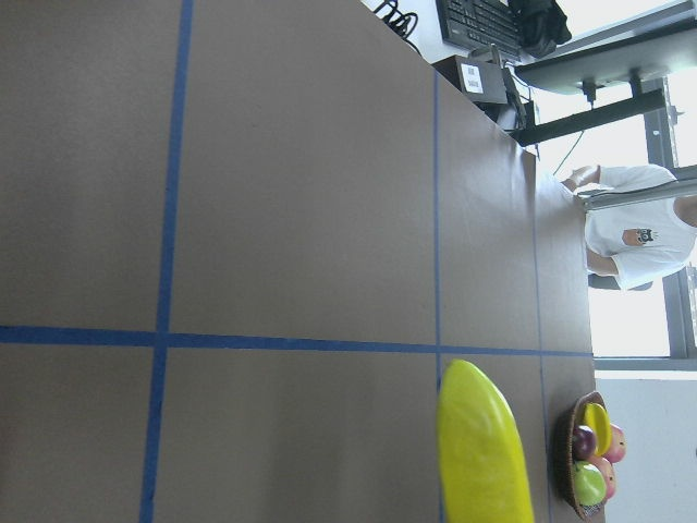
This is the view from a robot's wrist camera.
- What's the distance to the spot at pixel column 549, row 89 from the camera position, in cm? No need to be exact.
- 105 cm.
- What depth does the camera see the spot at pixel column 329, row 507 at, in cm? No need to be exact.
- 46 cm.
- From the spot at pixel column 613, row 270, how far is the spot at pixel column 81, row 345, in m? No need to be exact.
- 2.32 m.
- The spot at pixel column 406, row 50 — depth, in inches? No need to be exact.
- 26 in.
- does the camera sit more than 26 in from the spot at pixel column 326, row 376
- Nope.
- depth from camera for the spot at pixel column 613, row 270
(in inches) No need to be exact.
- 87 in.
